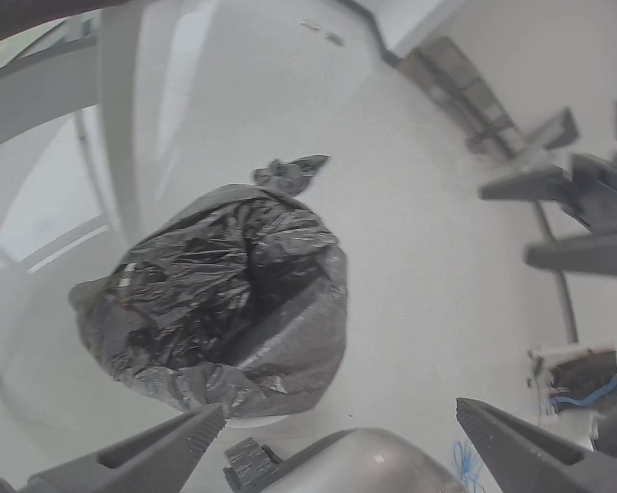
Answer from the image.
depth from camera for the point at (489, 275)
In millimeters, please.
about 1102 millimeters

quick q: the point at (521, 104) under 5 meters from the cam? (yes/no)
yes

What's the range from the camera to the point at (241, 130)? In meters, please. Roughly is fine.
about 0.66 meters

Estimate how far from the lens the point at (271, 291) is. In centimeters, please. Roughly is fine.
about 30 centimeters

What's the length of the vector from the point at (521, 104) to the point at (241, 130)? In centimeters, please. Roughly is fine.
about 368 centimeters

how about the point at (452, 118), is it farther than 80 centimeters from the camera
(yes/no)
yes

